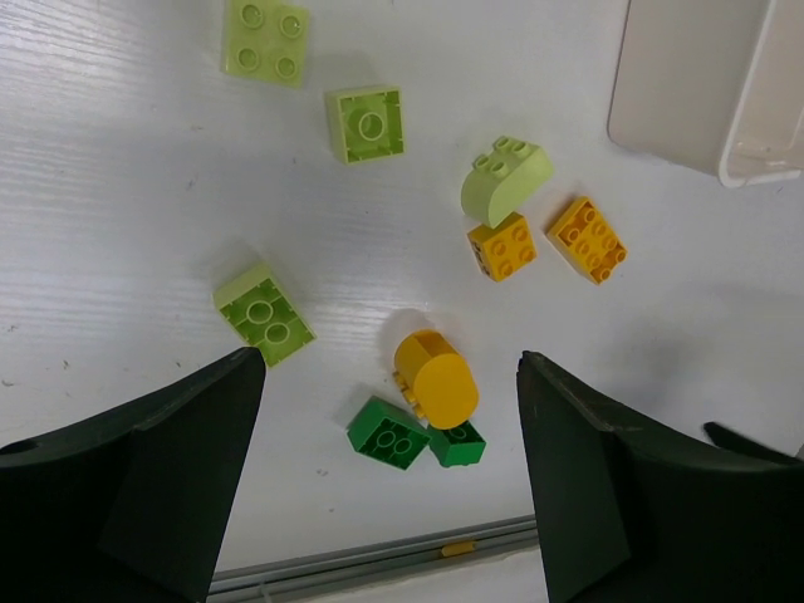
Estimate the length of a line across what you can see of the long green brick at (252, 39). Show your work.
Physical span ≈ 3.3 cm
Endpoints: (224, 37), (305, 45)
Apparent span = √((305 - 224)² + (45 - 37)²) = 81 px
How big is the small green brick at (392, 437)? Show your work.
Physical span ≈ 5.2 cm
Endpoints: (355, 417), (419, 452)
Apparent span = √((419 - 355)² + (452 - 417)²) = 73 px
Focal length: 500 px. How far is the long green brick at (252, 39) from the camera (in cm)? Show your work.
Depth = focal length · physical span / apparent span = 500 · 3.3 / 81 = 20.4 cm
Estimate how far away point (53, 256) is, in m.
0.22
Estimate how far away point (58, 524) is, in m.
0.07
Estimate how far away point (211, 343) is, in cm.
27.0
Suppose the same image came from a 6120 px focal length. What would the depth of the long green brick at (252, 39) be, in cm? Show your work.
Depth = focal length · physical span / apparent span = 6120 · 3.3 / 81 = 249.3 cm
